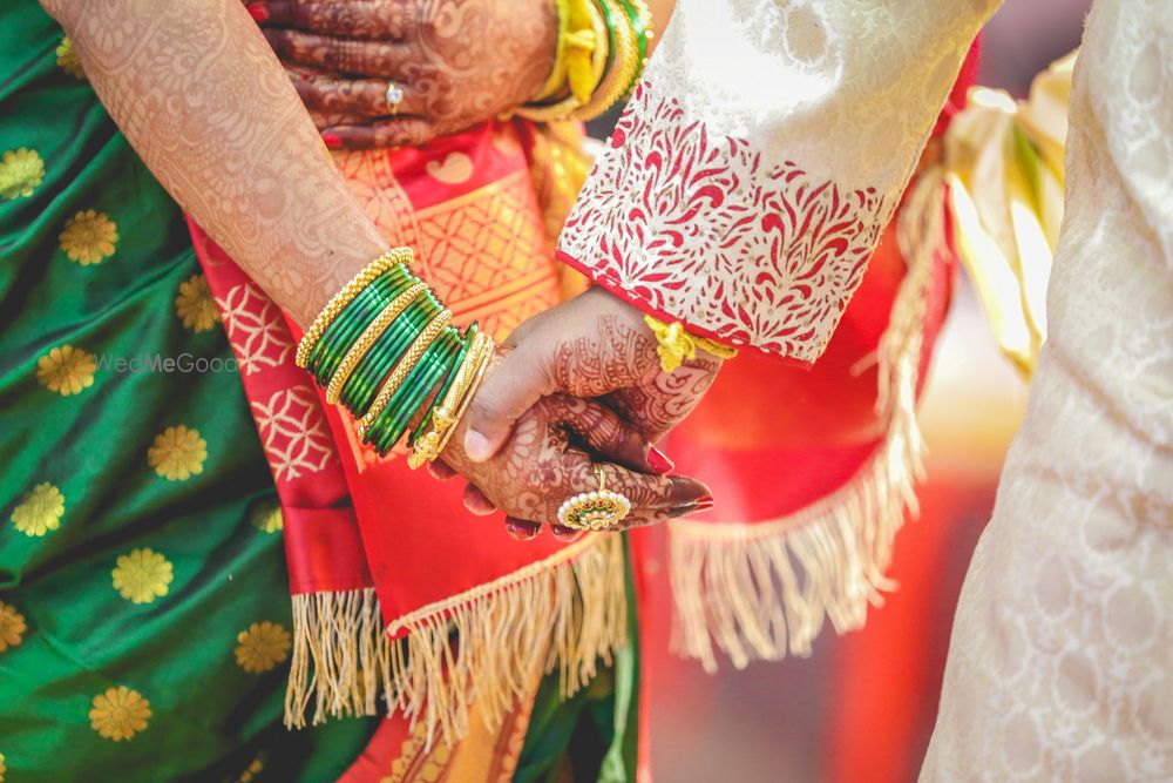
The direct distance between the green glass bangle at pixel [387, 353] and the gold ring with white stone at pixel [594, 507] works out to 11.0 centimetres.
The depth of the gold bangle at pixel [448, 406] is 75.3 centimetres.
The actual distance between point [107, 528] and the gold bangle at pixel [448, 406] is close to 18.0 centimetres.
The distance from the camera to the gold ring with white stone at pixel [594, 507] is 76.6 centimetres.
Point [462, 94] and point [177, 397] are 19.4 centimetres apart.
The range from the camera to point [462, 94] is 82.9 centimetres.
